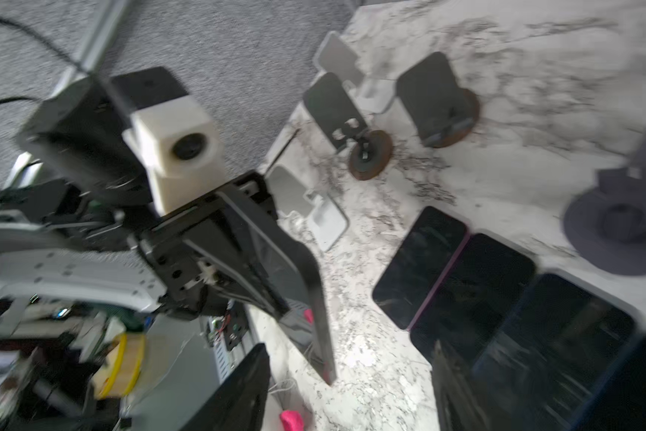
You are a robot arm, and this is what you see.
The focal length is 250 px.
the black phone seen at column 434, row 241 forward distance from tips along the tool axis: 21 cm
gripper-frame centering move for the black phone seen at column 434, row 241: Right by 12 cm and down by 9 cm
